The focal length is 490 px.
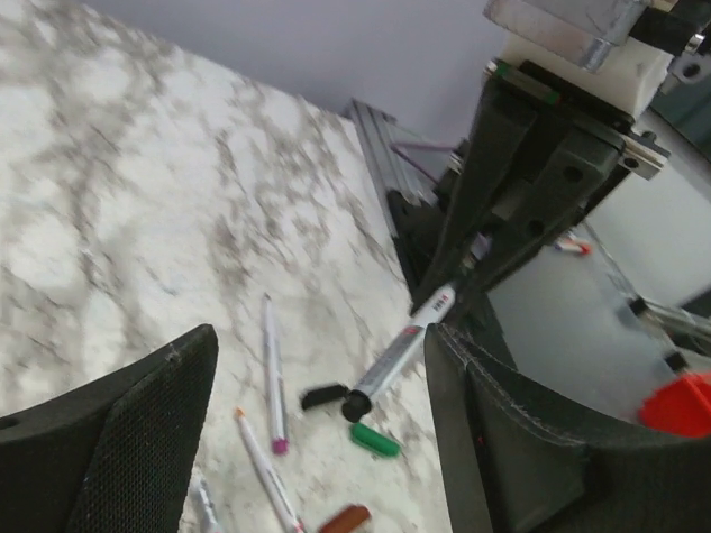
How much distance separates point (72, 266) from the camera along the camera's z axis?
0.329 metres

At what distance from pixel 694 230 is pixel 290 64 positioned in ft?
7.053

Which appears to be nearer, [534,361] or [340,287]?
[340,287]

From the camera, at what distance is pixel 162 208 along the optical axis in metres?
0.412

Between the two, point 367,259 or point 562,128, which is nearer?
point 562,128

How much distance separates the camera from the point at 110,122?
0.447 meters

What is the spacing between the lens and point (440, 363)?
0.416 ft

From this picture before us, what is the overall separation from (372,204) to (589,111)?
41.8 cm

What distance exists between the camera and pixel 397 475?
1.187 feet

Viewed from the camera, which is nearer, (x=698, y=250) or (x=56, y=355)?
(x=56, y=355)

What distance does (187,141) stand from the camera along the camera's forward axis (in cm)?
49.0

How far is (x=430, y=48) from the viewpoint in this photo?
729mm

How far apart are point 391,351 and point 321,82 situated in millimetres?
620

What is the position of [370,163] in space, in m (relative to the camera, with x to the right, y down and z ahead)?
(0.020, -0.144, 0.684)

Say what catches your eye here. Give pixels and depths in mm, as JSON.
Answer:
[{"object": "held pen", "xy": [400, 355], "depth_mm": 199}]

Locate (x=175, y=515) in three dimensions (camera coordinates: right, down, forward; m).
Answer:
(-0.041, 0.056, 0.108)

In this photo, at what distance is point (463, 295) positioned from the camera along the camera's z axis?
9.59 inches

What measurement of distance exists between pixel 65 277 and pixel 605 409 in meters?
0.583
